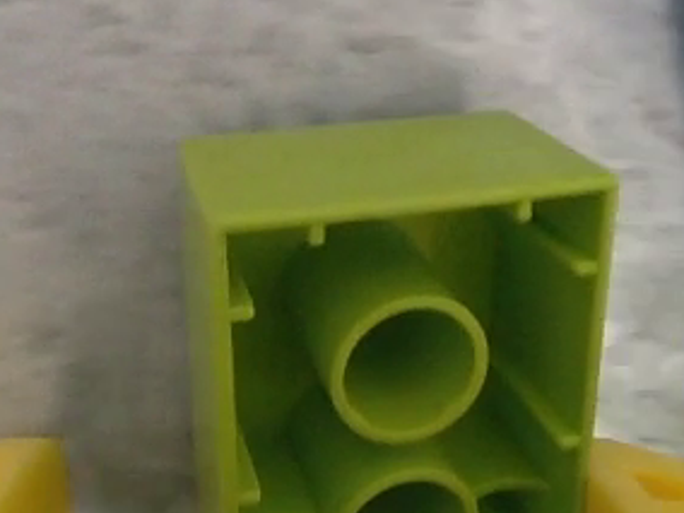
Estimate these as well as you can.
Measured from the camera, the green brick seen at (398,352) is 0.09 meters away.
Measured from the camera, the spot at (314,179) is 0.07 meters away.
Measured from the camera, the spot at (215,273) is 0.07 meters away.
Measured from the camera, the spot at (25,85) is 0.08 meters away.
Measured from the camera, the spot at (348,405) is 0.08 meters away.
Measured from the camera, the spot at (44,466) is 0.09 meters away.
